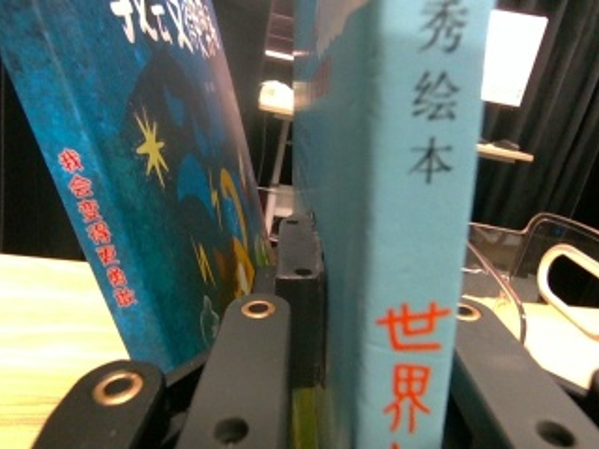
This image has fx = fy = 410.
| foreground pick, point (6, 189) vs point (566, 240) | Point (566, 240) |
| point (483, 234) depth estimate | 13.7 inches |
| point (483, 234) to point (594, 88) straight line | 93.5 inches |
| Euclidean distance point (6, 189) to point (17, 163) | 3.1 inches |
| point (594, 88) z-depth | 84.0 inches |
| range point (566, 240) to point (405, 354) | 11.0 inches |
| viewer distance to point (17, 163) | 43.5 inches |
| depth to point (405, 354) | 1.9 inches |
